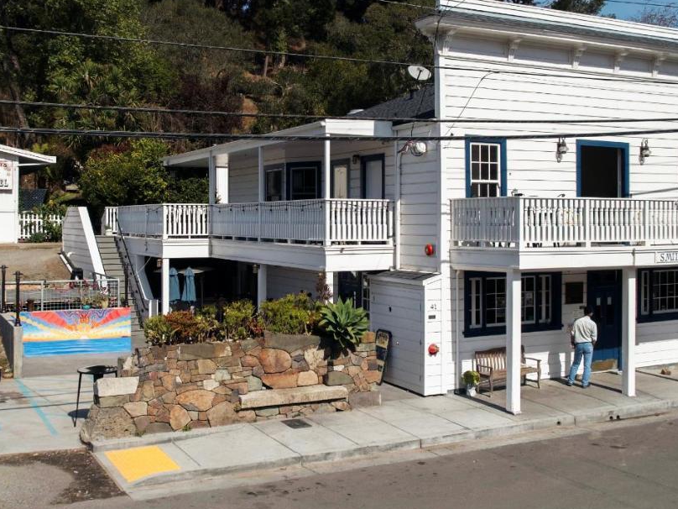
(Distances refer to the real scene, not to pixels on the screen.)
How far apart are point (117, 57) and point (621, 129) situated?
28894 millimetres

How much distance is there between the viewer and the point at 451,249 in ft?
53.9

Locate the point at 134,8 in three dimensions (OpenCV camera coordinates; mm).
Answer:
(-10944, -13145, 43900)

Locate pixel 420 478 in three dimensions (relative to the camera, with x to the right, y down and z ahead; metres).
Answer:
(1.10, 3.01, 11.22)

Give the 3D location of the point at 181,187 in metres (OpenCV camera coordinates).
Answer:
(-5.88, -2.49, 30.73)

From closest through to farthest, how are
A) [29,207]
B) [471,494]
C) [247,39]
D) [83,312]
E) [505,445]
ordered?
[471,494]
[505,445]
[83,312]
[29,207]
[247,39]

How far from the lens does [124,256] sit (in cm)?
2508

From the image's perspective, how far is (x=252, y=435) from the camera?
13.0 meters

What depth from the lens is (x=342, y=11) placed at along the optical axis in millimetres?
70655

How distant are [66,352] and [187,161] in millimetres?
10101

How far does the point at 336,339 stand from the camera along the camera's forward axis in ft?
47.9

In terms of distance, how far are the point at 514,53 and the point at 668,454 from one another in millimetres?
8652

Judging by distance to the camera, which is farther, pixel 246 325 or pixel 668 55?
pixel 668 55

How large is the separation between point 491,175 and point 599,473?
7.34 metres

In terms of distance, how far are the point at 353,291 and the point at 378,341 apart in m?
2.10

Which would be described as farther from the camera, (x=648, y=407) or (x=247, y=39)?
(x=247, y=39)

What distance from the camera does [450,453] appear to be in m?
12.7

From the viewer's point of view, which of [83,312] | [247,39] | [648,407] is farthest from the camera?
[247,39]

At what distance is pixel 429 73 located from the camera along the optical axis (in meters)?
17.2

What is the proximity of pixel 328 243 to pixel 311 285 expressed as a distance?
524cm

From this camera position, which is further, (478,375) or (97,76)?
(97,76)

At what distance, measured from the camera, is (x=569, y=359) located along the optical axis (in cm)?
1844

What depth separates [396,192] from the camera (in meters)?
17.6
